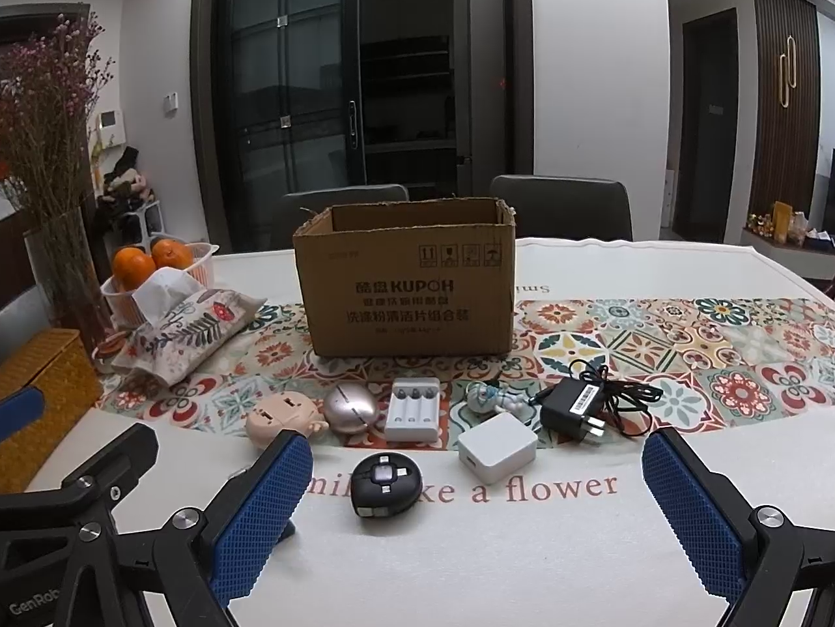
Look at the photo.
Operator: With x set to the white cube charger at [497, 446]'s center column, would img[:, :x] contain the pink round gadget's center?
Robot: yes
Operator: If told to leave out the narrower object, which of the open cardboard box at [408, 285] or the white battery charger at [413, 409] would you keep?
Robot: the open cardboard box
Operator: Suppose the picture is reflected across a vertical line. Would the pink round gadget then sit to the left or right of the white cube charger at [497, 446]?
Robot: right
